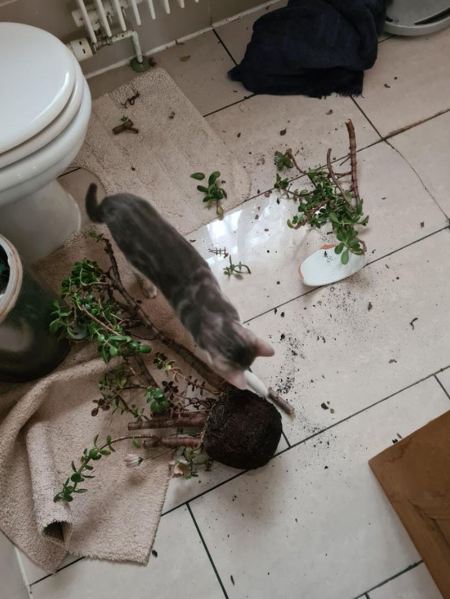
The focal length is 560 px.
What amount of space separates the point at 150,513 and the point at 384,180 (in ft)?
3.81

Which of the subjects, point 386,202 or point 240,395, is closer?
point 240,395

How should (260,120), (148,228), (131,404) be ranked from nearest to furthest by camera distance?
1. (148,228)
2. (131,404)
3. (260,120)

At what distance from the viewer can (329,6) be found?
5.91ft

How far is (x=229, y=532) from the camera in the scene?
133 centimetres

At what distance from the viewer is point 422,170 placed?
170cm

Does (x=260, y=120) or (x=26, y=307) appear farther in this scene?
(x=260, y=120)

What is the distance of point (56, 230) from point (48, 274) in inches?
5.2

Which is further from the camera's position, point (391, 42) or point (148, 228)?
point (391, 42)

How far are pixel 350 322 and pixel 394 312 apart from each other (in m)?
0.13

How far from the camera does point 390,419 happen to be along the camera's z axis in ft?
4.65

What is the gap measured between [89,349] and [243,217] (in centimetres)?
59

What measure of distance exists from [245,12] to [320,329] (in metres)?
1.19

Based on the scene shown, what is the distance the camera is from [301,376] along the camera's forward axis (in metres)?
1.47

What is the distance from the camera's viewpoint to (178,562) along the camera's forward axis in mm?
1320

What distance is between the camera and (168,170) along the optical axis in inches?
69.1

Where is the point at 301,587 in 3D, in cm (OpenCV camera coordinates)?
(18, 67, 128)

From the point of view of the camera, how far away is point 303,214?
64.7 inches

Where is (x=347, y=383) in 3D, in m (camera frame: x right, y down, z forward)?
(0.32, 0.22, 1.46)

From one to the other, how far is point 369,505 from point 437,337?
480mm

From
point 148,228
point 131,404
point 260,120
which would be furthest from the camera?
point 260,120

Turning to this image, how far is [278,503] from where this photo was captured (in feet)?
4.43

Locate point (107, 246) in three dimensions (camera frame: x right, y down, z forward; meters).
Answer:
(-0.32, -0.14, 1.52)
